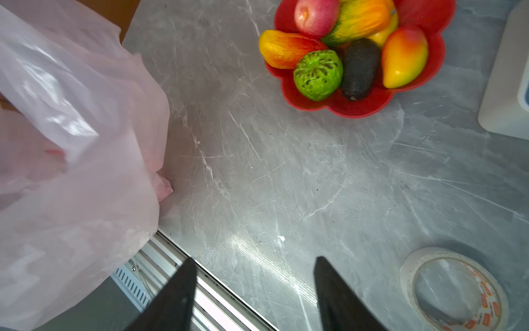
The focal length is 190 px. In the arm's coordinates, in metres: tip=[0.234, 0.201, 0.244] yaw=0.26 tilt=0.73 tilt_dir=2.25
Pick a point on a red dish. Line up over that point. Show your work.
Red dish: at (357, 110)
Going straight down, the gripper lands at: (304, 218)
Gap right in the picture ≈ 0.087 m
Gap up in the picture ≈ 0.147 m
Picture right, in the arm's axes = (cos(yaw), sin(yaw)) = (cos(0.26), sin(0.26)) = (0.966, 0.257)
Picture up, in the arm's axes = (-sin(yaw), cos(yaw)) = (-0.257, 0.966)
Move = gap right × picture right + gap up × picture up = 0.087 × (0.966, 0.257) + 0.147 × (-0.257, 0.966) = (0.046, 0.164) m
Target = tip + move = (0.234, 0.201) + (0.046, 0.164) = (0.280, 0.365) m
Length of the move = √(0.046² + 0.164²) = 0.170 m
Lined up before the move (within 0.02 m)? 0.170 ≥ 0.02, so no
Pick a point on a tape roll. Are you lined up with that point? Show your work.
Tape roll: at (455, 289)
Going straight down, the gripper lands at: (304, 218)
Gap right in the picture ≈ 0.181 m
Gap up in the picture ≈ -0.074 m
Picture right, in the arm's axes = (cos(yaw), sin(yaw)) = (cos(0.26), sin(0.26)) = (0.966, 0.257)
Picture up, in the arm's axes = (-sin(yaw), cos(yaw)) = (-0.257, 0.966)
Move = gap right × picture right + gap up × picture up = 0.181 × (0.966, 0.257) + (-0.074) × (-0.257, 0.966) = (0.194, -0.025) m
Target = tip + move = (0.234, 0.201) + (0.194, -0.025) = (0.428, 0.176) m
Length of the move = √(0.194² + (-0.025)²) = 0.196 m
Lined up (within 0.02 m)? 0.196 ≥ 0.02, so no
